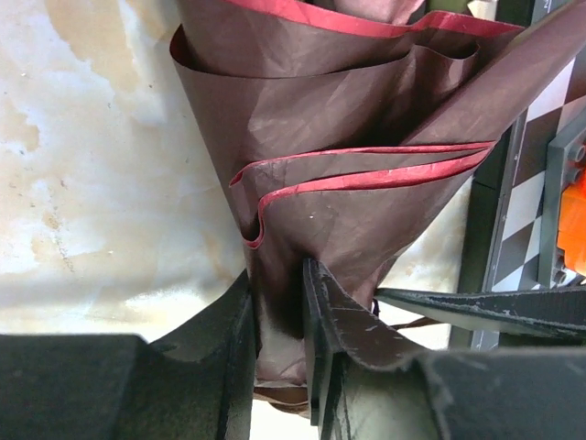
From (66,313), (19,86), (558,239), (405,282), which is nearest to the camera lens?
(19,86)

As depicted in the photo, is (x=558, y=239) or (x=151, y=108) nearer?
(x=151, y=108)

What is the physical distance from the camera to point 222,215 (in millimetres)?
141

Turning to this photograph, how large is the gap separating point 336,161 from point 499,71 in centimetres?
5.8

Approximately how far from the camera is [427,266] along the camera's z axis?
0.237 metres

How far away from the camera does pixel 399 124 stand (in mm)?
130

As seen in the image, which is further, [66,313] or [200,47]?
[66,313]

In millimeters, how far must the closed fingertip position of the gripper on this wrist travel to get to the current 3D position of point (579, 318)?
114

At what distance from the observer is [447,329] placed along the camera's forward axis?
284 mm

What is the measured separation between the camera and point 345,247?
0.446 ft

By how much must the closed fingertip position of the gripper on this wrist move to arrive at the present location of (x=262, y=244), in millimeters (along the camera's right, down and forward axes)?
(-7, -12, -26)

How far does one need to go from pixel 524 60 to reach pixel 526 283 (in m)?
0.215

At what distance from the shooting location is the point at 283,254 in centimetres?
12.9

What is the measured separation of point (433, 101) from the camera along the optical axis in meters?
0.126

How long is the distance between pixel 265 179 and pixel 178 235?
0.134 feet

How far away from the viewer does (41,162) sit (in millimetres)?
102

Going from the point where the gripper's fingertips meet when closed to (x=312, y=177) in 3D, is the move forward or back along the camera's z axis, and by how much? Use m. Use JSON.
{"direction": "back", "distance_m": 0.031}

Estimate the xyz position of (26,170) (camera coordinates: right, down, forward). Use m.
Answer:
(-0.070, -0.013, 0.101)

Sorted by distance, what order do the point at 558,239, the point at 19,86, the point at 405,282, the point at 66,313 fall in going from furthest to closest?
the point at 558,239 > the point at 405,282 > the point at 66,313 > the point at 19,86

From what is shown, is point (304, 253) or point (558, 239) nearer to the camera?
point (304, 253)

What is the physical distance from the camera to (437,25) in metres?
0.124

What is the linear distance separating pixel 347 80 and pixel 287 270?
0.062 metres

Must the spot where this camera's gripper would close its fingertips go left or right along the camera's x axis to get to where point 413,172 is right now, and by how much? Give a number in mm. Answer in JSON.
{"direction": "right", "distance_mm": 41}

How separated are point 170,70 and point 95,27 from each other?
0.069 feet

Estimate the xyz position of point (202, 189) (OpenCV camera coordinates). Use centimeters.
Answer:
(-3.0, -1.0, 13.2)

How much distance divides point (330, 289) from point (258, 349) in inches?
1.54

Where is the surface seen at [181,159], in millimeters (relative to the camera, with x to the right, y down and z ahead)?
(-35, -19, 124)
